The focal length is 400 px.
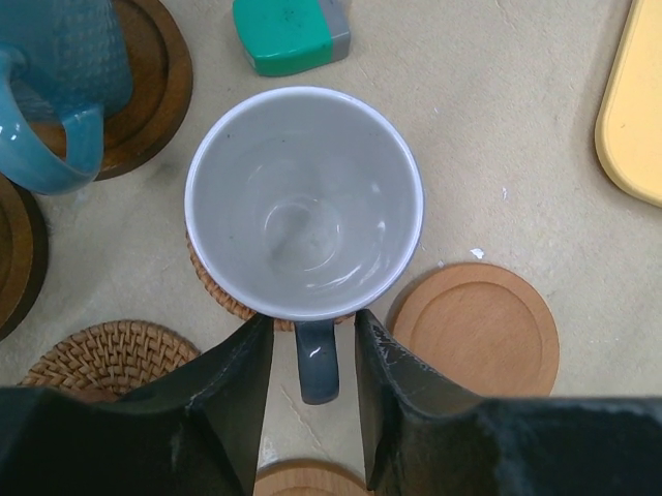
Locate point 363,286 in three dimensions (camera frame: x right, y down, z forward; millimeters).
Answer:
(8, 11, 125)

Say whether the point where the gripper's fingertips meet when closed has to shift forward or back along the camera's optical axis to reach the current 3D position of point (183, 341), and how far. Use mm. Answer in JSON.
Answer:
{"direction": "forward", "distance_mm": 50}

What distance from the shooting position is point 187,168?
20.7 centimetres

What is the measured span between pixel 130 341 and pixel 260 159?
0.386 ft

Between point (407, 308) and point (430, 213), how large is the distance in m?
0.053

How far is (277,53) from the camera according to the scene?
19.6cm

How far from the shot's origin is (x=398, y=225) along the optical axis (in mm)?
126

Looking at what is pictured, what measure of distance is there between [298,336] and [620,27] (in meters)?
0.261

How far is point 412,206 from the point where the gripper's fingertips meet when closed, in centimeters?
5.7

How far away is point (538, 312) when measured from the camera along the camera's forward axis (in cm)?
20.9

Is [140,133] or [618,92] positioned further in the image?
[618,92]

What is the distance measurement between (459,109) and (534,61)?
2.14 inches

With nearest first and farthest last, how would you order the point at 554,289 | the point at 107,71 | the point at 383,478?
the point at 383,478 < the point at 107,71 < the point at 554,289

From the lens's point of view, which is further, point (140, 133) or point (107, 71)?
point (140, 133)

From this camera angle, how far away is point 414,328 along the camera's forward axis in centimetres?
20.4

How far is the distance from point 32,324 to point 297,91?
178 mm

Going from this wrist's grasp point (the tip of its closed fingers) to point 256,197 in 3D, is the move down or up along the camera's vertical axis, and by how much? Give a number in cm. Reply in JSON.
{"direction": "up", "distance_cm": 4.7}

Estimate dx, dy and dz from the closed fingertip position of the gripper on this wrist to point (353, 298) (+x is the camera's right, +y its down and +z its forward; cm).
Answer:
(1.3, -1.1, -3.1)

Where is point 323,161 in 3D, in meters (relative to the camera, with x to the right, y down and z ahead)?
(-0.005, -0.035, 0.156)

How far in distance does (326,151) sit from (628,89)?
0.199 metres

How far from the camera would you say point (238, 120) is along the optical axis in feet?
0.383

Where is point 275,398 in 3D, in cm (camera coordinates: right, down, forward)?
(-3.0, 7.4, 20.1)

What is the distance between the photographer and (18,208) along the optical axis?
18.9cm

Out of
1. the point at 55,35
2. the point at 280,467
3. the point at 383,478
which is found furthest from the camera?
the point at 280,467

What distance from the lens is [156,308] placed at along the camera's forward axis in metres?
0.200

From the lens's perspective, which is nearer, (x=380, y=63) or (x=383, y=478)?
(x=383, y=478)

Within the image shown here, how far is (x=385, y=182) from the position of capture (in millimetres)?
133
